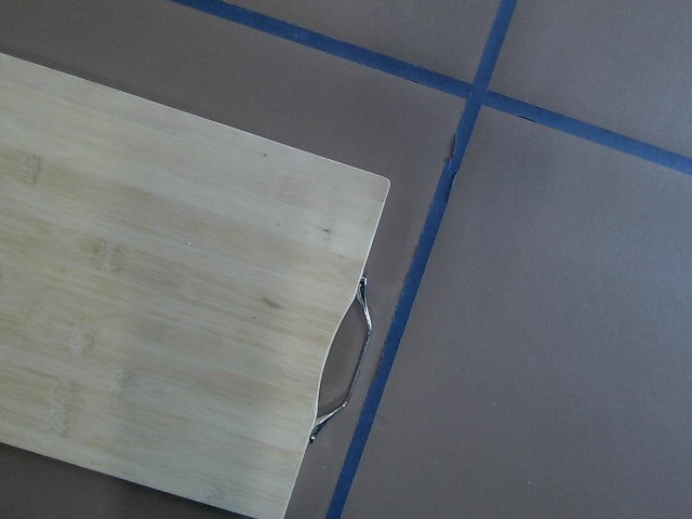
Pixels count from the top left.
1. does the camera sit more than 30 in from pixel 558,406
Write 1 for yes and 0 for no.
0
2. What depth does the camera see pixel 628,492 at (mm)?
Approximately 350 mm
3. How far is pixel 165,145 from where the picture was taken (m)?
Approximately 0.319 m
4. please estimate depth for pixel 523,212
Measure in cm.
Approximately 33.6 cm
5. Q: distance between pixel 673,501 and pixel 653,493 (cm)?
Approximately 1.6 cm
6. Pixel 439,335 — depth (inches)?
Approximately 13.4 in
